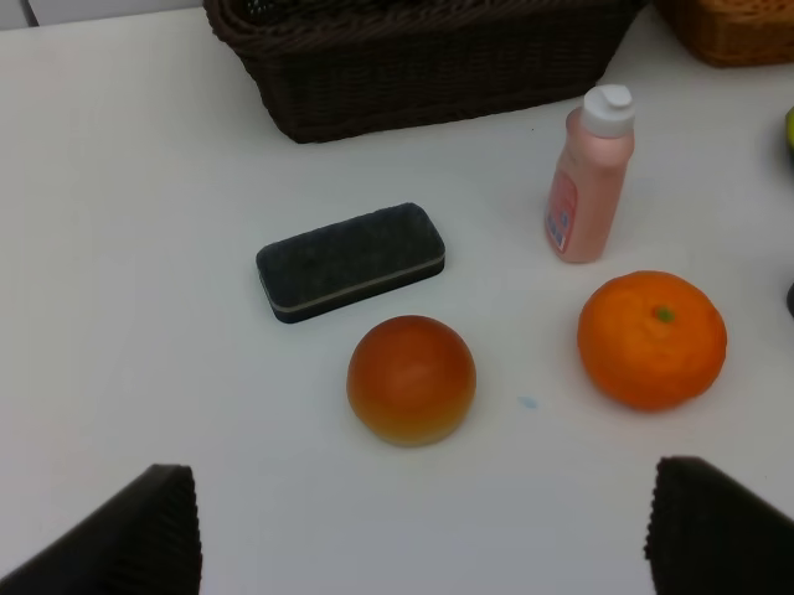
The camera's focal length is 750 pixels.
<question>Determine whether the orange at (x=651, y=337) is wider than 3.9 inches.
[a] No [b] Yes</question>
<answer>a</answer>
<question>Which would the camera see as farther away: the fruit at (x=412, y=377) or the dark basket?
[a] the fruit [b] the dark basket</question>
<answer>b</answer>
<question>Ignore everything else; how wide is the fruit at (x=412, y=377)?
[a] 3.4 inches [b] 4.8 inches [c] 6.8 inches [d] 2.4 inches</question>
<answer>d</answer>
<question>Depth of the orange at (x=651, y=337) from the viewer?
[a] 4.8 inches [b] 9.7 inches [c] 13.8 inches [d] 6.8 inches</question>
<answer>c</answer>
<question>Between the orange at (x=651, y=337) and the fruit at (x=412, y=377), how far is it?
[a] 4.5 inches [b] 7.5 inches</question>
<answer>a</answer>
